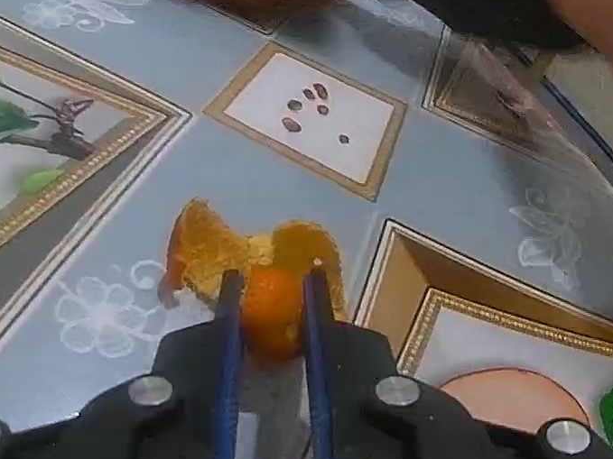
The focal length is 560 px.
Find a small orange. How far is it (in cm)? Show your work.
Location: (274, 291)
Edges: (271, 265), (271, 360)
Span in pixels = 360 - 265 = 95 px
True span: about 2.1 cm
Distance from the camera = focal length * true span / span in pixels = 560 * 2.1 / 95 = 12.4 cm
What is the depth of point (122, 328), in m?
0.13
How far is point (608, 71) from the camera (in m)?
1.34
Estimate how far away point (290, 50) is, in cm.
24.4
